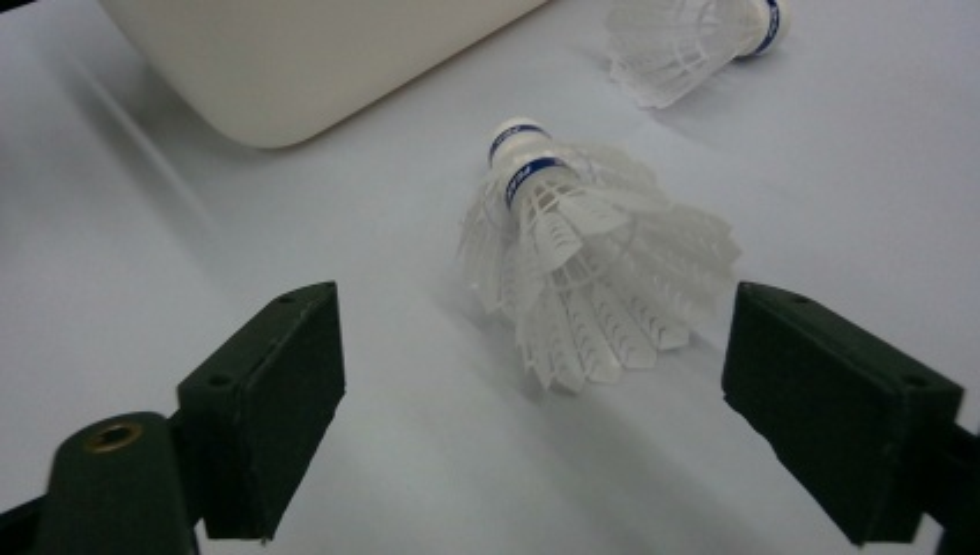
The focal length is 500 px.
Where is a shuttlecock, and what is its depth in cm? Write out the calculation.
Pixel: (597, 260)
Opposite edges: (480, 195), (687, 341)
Size in the image = sqrt((687 - 480)^2 + (341 - 195)^2) = 253 px
Physical size: about 8.2 cm
Depth = focal length * physical size / size in the image = 500 * 8.2 / 253 = 16.2 cm
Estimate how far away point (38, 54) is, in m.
0.299
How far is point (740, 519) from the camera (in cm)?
12.8
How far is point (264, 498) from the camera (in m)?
0.068
